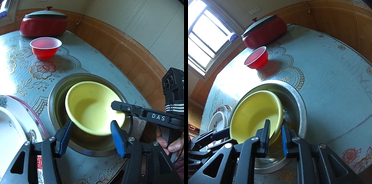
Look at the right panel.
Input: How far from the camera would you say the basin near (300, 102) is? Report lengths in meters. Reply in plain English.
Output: The basin near (300, 102) appears at a camera distance of 0.120 m.
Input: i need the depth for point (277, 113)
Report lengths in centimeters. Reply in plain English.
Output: From the lens, point (277, 113) is about 16.2 cm away.
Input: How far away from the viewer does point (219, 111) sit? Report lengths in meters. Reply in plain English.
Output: Seen from the camera, point (219, 111) lies at a depth of 0.259 m.
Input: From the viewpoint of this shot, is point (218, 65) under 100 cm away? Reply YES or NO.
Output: NO
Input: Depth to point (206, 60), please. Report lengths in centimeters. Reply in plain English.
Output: Point (206, 60) has a depth from the camera of 123.8 cm.
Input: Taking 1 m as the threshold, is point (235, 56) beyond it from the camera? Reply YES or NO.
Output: YES
